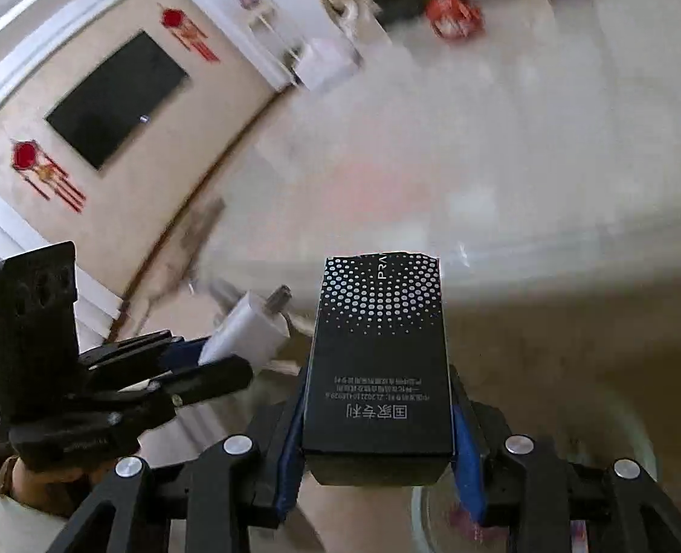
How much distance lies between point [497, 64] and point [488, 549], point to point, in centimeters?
~49.8 centimeters

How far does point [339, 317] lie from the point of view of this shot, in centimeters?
Around 10.9 centimeters.

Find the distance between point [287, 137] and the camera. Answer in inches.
18.6 inches from the camera.

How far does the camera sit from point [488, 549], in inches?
Maybe 12.3 inches.

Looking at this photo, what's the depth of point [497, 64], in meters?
0.254 meters from the camera.

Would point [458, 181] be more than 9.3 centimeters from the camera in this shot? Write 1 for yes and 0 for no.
1

